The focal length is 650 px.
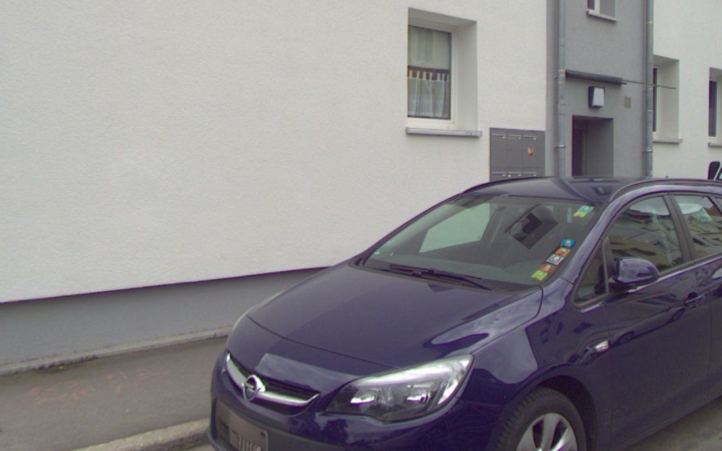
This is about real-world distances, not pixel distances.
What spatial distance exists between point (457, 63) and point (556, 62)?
59.5 inches

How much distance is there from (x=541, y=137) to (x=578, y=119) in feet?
5.02

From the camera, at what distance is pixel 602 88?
8.90m

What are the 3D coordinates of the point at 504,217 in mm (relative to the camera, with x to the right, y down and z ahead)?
(1066, -63, 4859)

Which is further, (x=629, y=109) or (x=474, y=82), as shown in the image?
(x=629, y=109)

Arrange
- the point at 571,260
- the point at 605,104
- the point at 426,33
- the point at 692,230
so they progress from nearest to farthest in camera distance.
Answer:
the point at 692,230
the point at 571,260
the point at 426,33
the point at 605,104

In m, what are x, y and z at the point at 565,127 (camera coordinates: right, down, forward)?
(2.62, -1.21, 8.32)

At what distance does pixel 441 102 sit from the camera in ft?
26.0

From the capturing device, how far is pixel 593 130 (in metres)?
9.58

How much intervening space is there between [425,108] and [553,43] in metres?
2.10

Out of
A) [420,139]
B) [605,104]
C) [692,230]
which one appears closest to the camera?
[692,230]

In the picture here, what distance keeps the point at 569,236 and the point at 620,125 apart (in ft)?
22.0

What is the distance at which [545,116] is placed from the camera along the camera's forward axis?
8281mm

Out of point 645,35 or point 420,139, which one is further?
point 645,35

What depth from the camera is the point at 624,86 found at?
939cm

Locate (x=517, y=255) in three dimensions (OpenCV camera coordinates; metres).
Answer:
(1.10, 0.20, 4.60)

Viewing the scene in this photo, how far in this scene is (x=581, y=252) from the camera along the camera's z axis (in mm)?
5209

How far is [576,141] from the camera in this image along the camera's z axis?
9955 millimetres

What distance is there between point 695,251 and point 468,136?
12.7 ft

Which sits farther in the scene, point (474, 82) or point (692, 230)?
point (474, 82)

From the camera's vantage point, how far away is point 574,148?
868 centimetres

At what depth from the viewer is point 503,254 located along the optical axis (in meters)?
4.92

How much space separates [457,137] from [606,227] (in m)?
4.03
